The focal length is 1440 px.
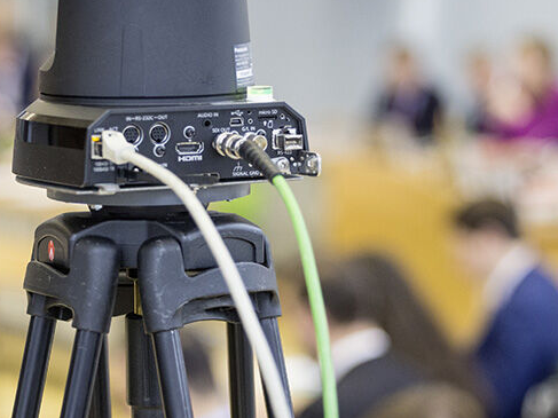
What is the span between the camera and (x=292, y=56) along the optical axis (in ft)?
42.5

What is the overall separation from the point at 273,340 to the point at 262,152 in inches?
7.6

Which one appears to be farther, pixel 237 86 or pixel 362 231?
pixel 362 231

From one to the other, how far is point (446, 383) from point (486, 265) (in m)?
0.86

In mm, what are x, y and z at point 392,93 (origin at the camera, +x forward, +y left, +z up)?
(10845, -855, 872)

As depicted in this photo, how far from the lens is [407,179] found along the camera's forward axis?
7.86 m

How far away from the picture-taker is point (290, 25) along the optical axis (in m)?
12.9

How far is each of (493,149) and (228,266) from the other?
25.7 feet

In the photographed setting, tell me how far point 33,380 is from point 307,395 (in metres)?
2.95

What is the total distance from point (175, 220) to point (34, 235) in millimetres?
126

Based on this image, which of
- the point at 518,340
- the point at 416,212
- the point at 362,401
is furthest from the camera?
the point at 416,212

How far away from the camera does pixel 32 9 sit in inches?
488

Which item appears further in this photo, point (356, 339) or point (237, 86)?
point (356, 339)

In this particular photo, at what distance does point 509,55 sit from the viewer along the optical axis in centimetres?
1194

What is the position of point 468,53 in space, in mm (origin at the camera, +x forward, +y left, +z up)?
(11774, -1547, 1275)

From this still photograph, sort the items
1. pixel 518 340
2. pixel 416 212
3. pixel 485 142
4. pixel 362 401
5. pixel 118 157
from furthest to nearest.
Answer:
1. pixel 485 142
2. pixel 416 212
3. pixel 518 340
4. pixel 362 401
5. pixel 118 157

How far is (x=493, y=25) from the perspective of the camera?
495 inches

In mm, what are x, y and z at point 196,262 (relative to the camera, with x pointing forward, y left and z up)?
(1153, 66, -43)

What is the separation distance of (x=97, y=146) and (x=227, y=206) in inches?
160

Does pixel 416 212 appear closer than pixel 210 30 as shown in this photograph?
No

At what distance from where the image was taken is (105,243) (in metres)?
1.14

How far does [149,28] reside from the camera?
3.67 feet

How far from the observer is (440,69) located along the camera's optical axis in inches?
507
